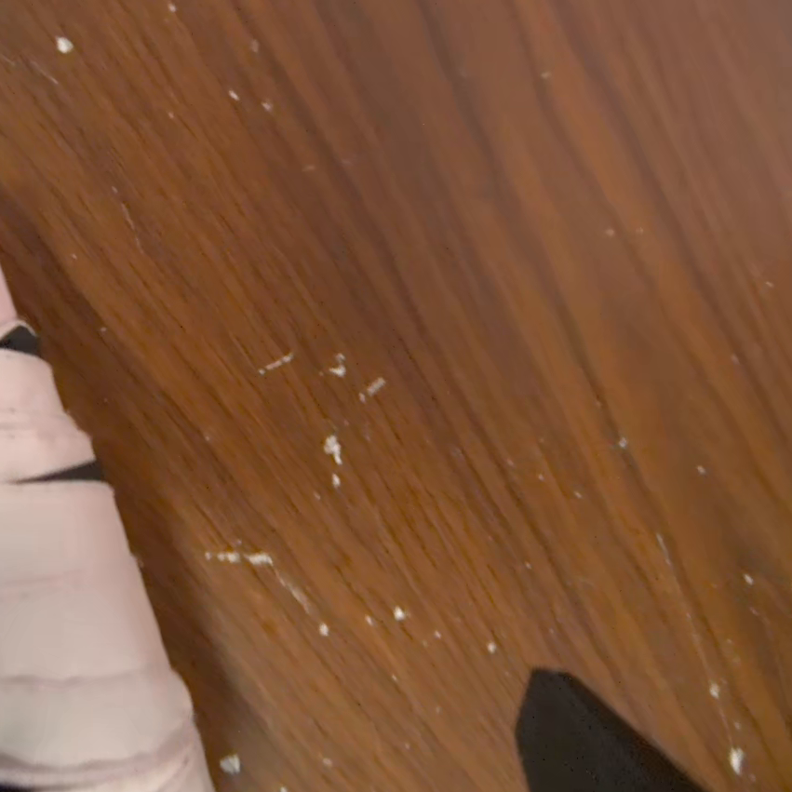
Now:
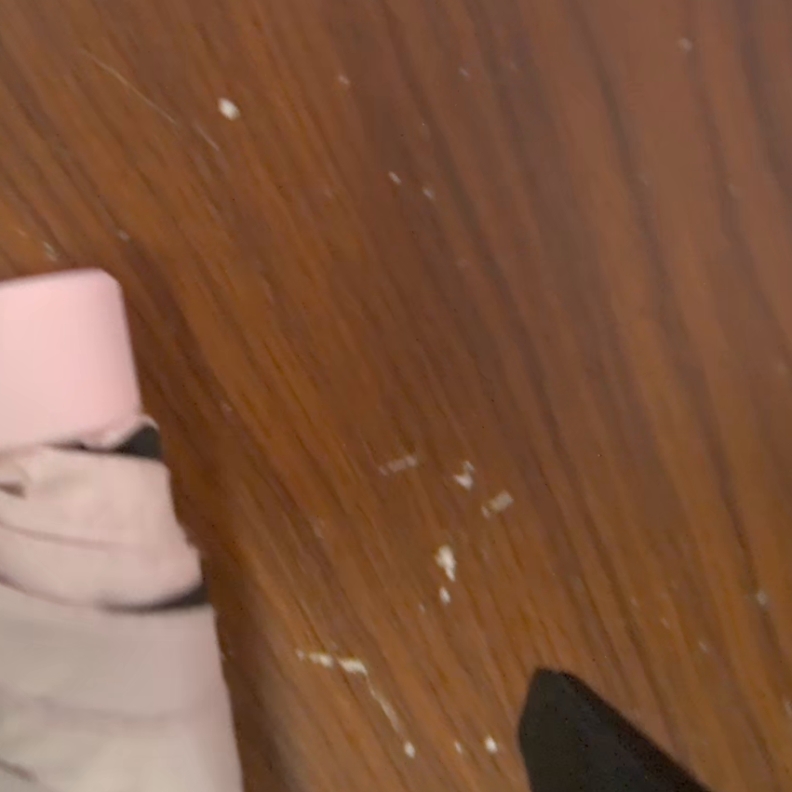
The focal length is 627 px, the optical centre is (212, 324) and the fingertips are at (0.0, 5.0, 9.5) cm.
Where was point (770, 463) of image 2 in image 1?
[612, 319]
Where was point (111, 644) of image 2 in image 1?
[20, 514]
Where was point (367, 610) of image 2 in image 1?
[265, 504]
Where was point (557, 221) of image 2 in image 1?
[389, 121]
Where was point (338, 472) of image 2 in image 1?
[218, 378]
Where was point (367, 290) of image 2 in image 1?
[222, 204]
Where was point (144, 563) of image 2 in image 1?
[41, 439]
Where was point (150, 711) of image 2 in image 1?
[65, 569]
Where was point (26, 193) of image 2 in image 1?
out of view
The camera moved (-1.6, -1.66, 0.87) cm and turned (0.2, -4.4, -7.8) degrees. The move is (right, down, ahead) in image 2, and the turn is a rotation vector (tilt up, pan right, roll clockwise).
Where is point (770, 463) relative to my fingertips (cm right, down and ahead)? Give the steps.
In image 1: (612, 319)
Lens distortion: small
Corrected for the turn = (612, 319) rotated by (-0.2, 4.4, 7.8) degrees = (680, 382)
Disparity in x = 680 - 770 = -90 px
Pixels from centre = 680 - 212 = 468 px
Depth = (focal length × move right - pixels from centre × move ahead) / disparity = (627 × (-1.6) - 468 × 0.87) / (-90) = (-1003.2 - 407.16) / (-90) = -1410.36 / (-90) = 15.7 cm
Right of the camera ≈ 14.0 cm
Down from the camera ≈ 3.2 cm
Offset = (right, down, depth) - fingertips = (14.0, 3.2, 15.7) - (0.0, 5.0, 9.5) = (14.0, -1.8, 6.2) cm
Would closing now pinch that exact spot? no
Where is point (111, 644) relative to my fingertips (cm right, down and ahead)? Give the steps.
In image 1: (20, 514)
Lens distortion: small
Corrected for the turn = (20, 514) rotated by (-0.2, 4.4, 7.8) degrees = (48, 488)
Disparity in y = 488 - 644 = -156 px
Pixels from centre = 488 - 324 = 164 px
Depth = (focal length × move down - pixels from centre × move ahead) / disparity = (627 × (-1.66) - 164 × 0.87) / (-156) = (-1040.82 - 142.68) / (-156) = -1183.5 / (-156) = 7.6 cm
Right of the camera ≈ -1.2 cm
Down from the camera ≈ 3.6 cm
Offset = (right, down, depth) - fingertips = (-1.2, 3.6, 7.6) - (0.0, 5.0, 9.5) = (-1.2, -1.4, -1.9) cm
Would closing now pinch that exact spot? no
